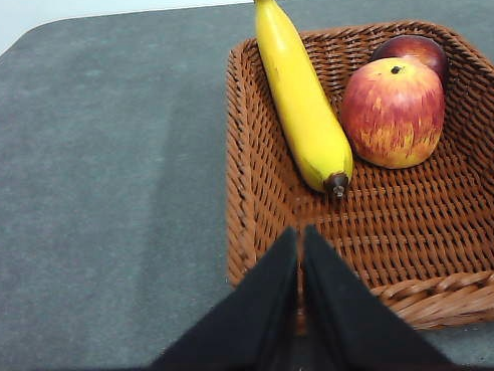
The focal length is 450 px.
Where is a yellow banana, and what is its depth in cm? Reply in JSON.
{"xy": [316, 139], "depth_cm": 28.5}
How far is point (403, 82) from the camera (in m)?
0.291
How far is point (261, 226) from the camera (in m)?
0.226
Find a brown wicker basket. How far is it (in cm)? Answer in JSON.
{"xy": [490, 230], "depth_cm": 27.1}
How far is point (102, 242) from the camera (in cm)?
29.0
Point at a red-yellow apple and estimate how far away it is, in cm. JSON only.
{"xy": [392, 110], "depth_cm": 28.7}
